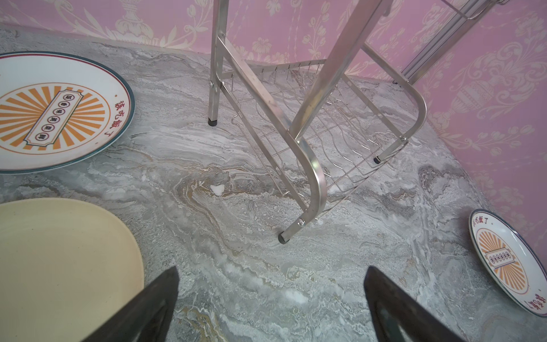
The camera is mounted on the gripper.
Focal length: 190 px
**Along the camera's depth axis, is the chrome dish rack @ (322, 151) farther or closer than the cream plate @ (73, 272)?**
Farther

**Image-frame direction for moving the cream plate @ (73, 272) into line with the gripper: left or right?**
Right

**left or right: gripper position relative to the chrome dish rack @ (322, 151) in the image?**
Left

